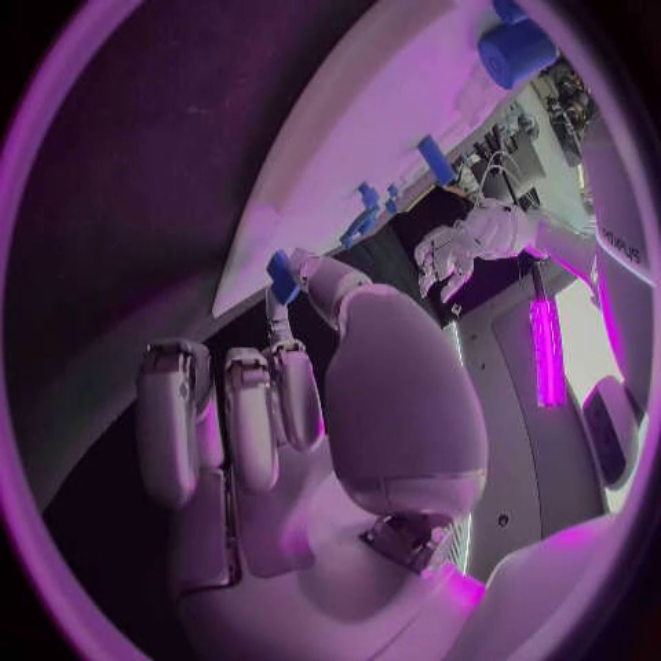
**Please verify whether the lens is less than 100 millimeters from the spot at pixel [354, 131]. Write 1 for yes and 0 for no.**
1

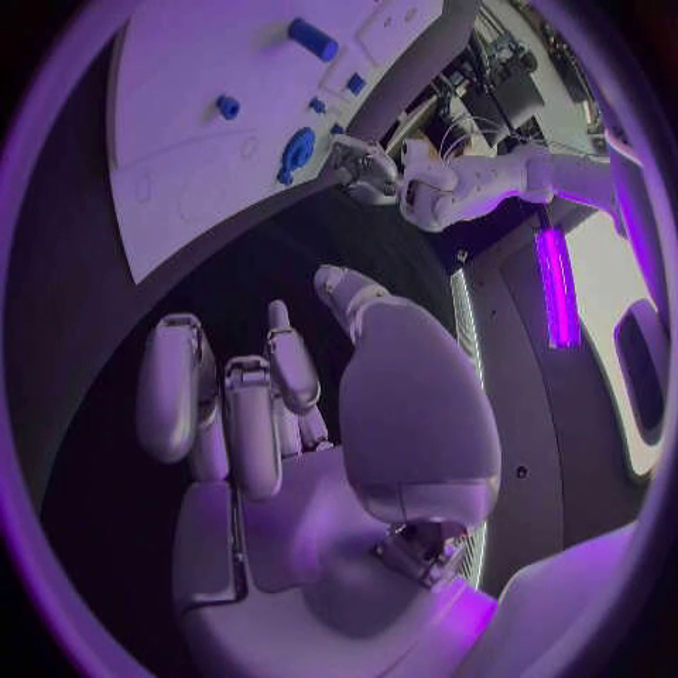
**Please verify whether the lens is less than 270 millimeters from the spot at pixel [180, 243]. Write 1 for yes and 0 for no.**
1

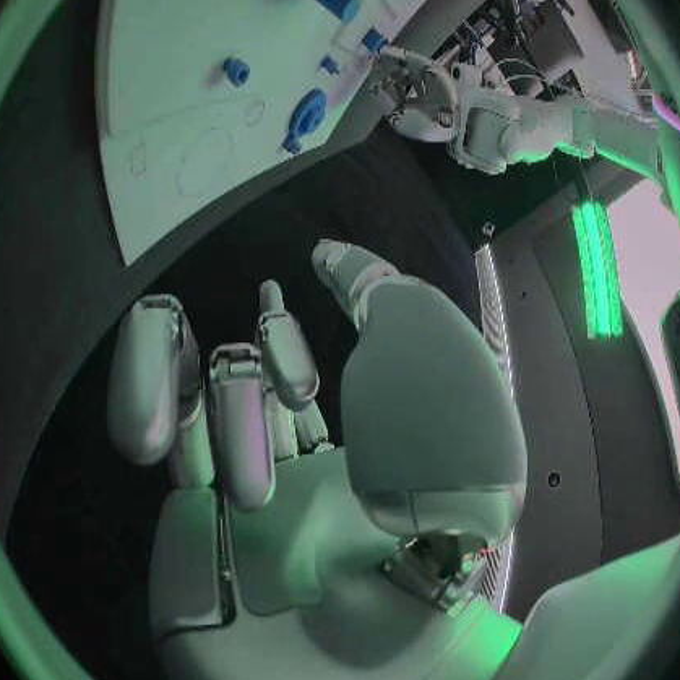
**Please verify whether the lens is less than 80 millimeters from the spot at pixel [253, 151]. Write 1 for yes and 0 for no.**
0

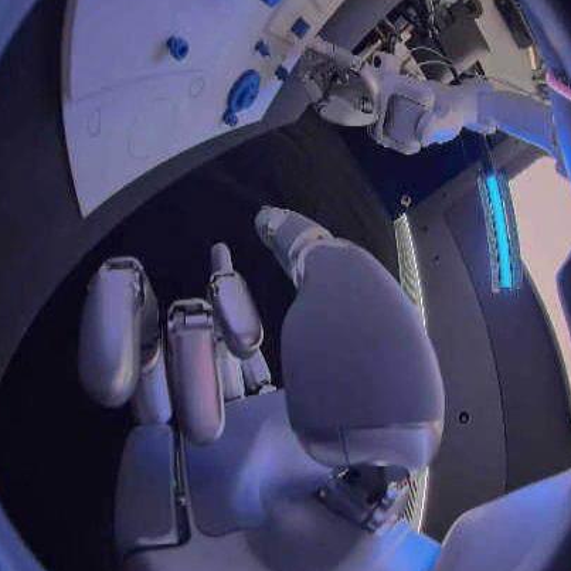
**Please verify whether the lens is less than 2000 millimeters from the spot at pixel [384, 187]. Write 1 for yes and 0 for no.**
0

